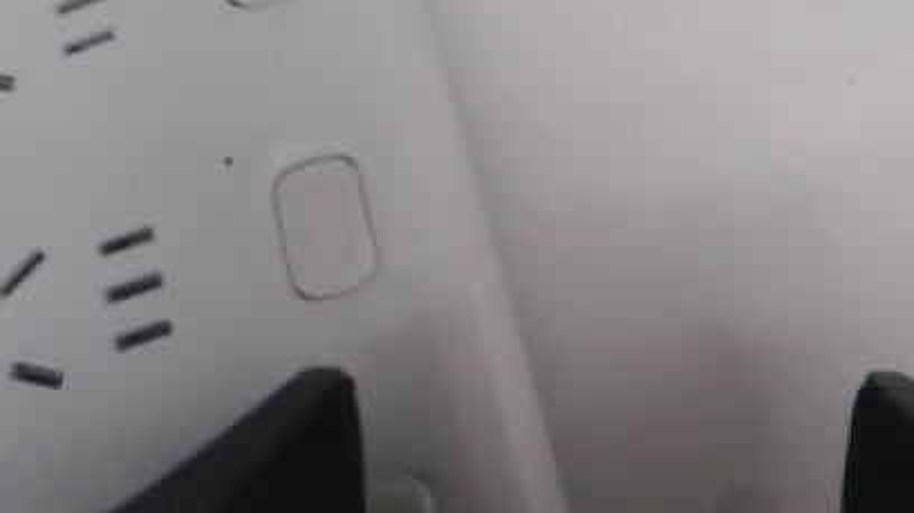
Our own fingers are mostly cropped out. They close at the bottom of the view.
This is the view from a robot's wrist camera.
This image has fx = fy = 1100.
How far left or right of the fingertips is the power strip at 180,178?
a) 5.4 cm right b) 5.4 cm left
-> b
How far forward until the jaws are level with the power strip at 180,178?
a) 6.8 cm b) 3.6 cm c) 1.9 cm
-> b
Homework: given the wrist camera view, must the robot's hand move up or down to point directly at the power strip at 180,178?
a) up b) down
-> a
